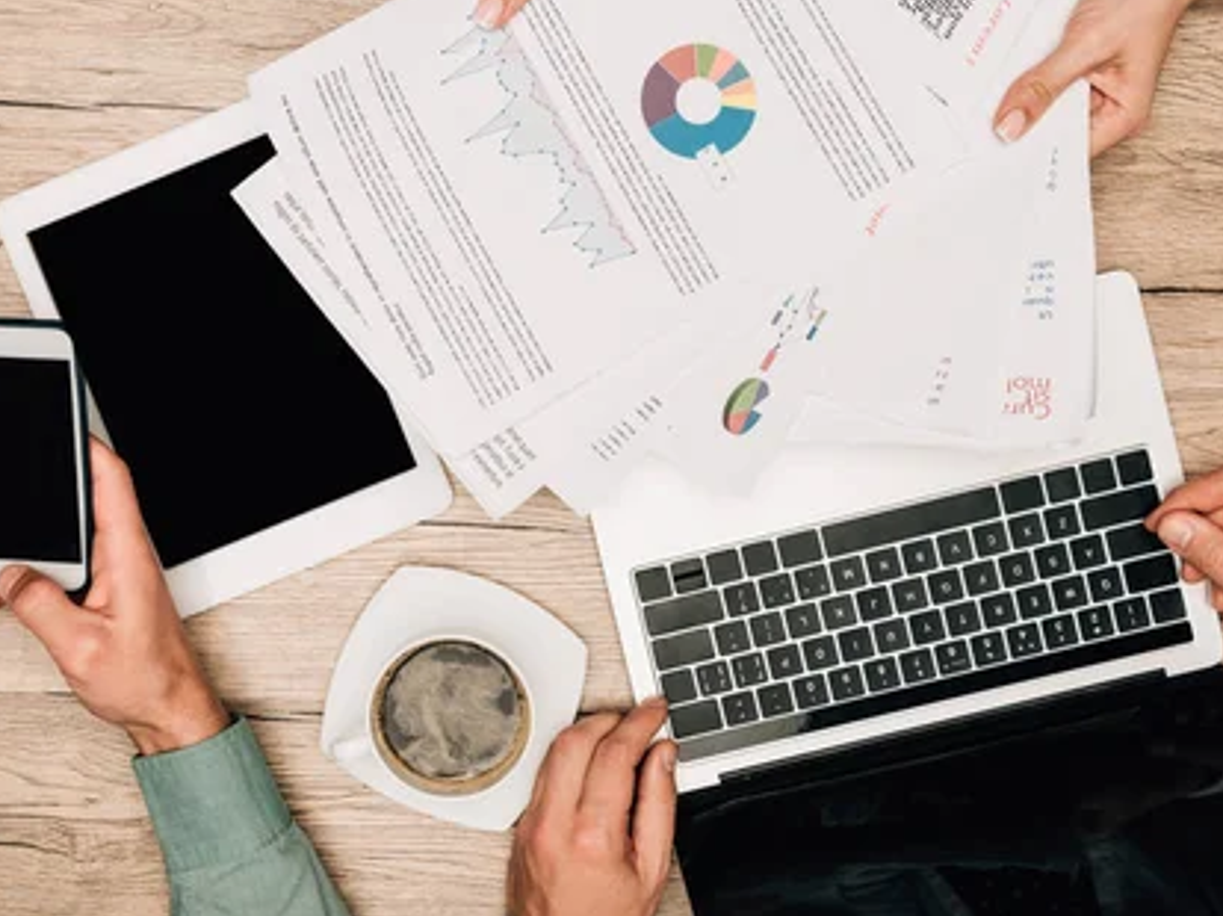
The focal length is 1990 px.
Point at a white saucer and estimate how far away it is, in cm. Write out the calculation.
Pixel: (453, 619)
Edge pixels: (320, 722), (583, 651)
Size in the image = √((583 − 320)² + (722 − 651)²) = 272 px
Physical size ≈ 14.4 cm
Depth = focal length × physical size / size in the image = 1990 × 14.4 / 272 = 105.4 cm
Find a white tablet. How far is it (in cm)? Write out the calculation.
Pixel: (217, 364)
Edge pixels: (93, 163), (329, 554)
Size in the image = √((329 − 93)² + (554 − 163)²) = 457 px
Physical size ≈ 23.6 cm
Depth = focal length × physical size / size in the image = 1990 × 23.6 / 457 = 102.8 cm
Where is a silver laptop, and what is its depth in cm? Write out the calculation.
Pixel: (908, 577)
Edge pixels: (624, 654), (1180, 477)
Size in the image = √((1180 − 624)² + (654 − 477)²) = 583 px
Physical size ≈ 30.3 cm
Depth = focal length × physical size / size in the image = 1990 × 30.3 / 583 = 103.4 cm
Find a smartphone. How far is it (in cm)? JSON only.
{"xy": [16, 450], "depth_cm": 99.3}
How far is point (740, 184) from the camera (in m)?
1.014
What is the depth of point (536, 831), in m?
1.028
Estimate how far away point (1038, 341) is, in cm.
102.9
